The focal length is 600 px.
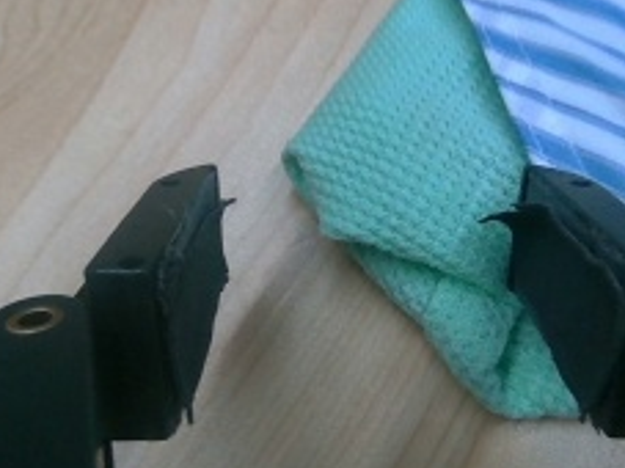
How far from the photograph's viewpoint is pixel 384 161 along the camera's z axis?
0.101m

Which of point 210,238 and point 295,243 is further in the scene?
point 295,243

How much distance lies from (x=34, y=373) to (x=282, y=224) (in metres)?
0.068

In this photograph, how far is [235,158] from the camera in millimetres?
132

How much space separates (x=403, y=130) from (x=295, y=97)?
0.141ft

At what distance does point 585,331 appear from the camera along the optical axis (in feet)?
0.247

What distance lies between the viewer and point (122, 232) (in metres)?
0.080

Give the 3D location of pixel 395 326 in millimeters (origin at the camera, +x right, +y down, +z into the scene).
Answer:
(16, 18, 114)

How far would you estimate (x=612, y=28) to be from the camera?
4.62 inches

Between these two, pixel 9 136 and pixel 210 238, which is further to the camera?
pixel 9 136

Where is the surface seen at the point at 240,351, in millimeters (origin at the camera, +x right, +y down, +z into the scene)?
(-13, 22, 114)

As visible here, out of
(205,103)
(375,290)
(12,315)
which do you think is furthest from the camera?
(205,103)

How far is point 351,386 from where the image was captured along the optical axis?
4.33 inches

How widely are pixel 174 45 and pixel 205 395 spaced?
0.085 m

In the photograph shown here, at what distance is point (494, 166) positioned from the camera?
100mm

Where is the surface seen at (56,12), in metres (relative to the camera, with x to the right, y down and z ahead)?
(-0.065, -0.057, 0.153)

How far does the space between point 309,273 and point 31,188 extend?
0.210 feet

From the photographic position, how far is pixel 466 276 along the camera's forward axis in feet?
0.310

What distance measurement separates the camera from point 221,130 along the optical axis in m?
0.135

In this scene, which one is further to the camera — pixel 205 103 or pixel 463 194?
pixel 205 103

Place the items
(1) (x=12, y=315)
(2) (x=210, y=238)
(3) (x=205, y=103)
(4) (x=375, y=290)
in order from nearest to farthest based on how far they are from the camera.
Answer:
(1) (x=12, y=315), (2) (x=210, y=238), (4) (x=375, y=290), (3) (x=205, y=103)

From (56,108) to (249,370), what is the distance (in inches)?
3.05
